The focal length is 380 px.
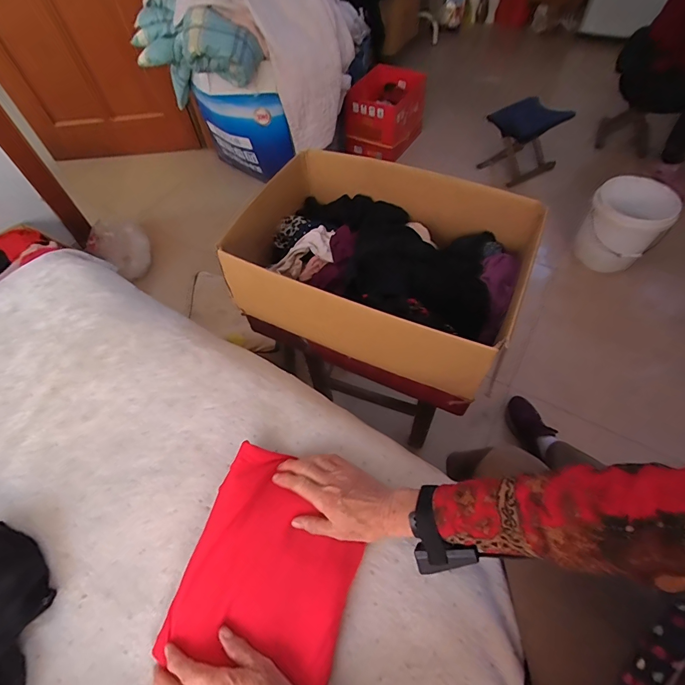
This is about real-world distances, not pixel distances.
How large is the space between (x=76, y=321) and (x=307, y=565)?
0.540m

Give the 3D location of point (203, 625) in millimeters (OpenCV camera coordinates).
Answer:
(-153, 312, 416)

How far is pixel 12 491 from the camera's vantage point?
0.497 metres

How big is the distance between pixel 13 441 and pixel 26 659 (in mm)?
266

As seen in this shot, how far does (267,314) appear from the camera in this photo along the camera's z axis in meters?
0.681

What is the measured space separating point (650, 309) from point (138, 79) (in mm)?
2218

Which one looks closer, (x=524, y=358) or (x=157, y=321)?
(x=157, y=321)

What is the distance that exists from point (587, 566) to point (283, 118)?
157.7 cm

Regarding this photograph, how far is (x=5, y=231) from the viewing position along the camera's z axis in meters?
1.235

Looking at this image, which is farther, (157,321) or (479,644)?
(157,321)

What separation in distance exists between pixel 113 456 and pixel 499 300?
0.631 m

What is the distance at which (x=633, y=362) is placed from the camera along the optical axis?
1397mm

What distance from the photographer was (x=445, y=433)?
3.756ft

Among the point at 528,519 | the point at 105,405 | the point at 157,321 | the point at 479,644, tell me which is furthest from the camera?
the point at 157,321

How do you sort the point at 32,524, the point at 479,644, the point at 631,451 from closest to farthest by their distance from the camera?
the point at 479,644 < the point at 32,524 < the point at 631,451

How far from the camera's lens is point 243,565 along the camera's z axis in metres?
0.445

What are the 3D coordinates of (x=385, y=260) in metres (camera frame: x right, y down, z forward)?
(0.072, -0.136, 0.644)

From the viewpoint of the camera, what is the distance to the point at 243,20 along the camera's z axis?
126.6 cm

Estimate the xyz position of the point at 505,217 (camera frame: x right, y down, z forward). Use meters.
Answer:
(0.283, -0.218, 0.672)

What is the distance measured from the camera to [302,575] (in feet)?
1.438

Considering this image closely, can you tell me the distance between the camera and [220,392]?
0.579 metres

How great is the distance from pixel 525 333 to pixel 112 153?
208.8cm

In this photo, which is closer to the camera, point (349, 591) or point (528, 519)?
point (528, 519)
